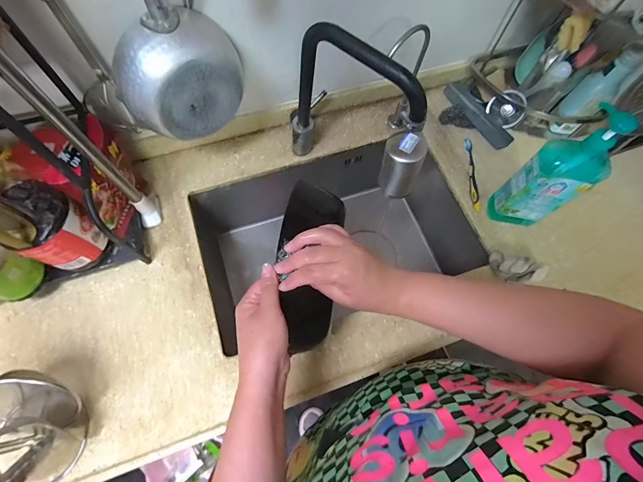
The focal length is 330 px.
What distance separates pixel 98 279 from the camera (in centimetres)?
61.4

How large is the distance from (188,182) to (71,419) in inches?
18.32

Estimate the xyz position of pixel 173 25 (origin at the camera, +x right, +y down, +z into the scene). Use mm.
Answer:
(-205, -297, 450)

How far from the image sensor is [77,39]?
0.459 meters

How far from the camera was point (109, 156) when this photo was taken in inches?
22.15

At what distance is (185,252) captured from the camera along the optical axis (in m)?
0.643

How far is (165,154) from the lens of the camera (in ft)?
2.361

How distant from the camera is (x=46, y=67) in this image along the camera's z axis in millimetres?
464

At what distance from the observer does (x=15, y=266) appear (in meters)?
0.512

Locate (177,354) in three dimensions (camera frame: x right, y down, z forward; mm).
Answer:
(-252, 199, 571)

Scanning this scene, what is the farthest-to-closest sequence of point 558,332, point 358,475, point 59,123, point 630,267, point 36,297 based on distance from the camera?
point 630,267
point 36,297
point 59,123
point 558,332
point 358,475

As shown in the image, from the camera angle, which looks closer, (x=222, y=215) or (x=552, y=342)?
(x=552, y=342)

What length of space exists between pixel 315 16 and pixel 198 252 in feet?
2.280

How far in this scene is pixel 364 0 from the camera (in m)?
0.827

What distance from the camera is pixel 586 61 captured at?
658mm

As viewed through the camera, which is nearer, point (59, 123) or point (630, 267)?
point (59, 123)

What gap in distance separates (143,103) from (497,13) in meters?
0.750

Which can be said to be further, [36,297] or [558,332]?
[36,297]

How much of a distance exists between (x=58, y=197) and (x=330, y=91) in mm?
550

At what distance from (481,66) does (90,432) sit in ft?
3.610

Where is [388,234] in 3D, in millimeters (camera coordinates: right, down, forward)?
(182, -17, 878)

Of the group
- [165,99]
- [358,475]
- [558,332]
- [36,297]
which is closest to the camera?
[358,475]

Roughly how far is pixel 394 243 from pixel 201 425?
1.985 feet
